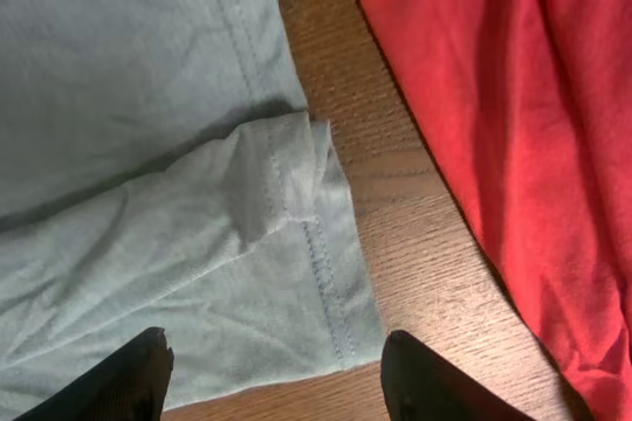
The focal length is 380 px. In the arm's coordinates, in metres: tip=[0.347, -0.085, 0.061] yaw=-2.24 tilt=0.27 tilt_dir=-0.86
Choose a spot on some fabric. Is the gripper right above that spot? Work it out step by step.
Fabric: at (524, 74)
Spot straight below the gripper: (267, 266)
Offset right in the picture ≈ 0.095 m
Offset up in the picture ≈ 0.078 m
Picture right, in the arm's axes = (cos(yaw), sin(yaw)) = (cos(-2.24), sin(-2.24)) = (-0.620, -0.784)
Picture up, in the arm's axes = (-sin(yaw), cos(yaw)) = (0.784, -0.620)
Move = offset right * picture right + offset up * picture up = 0.095 * (-0.620, -0.784) + 0.078 * (0.784, -0.620) = (0.002, -0.123) m
New position = tip + move = (0.347, -0.085) + (0.002, -0.123) = (0.349, -0.208) m
Length of the move = sqrt(0.002^2 + (-0.123)^2) = 0.123 m
Lined up (within 0.02 m)? 0.123 >= 0.02, so no
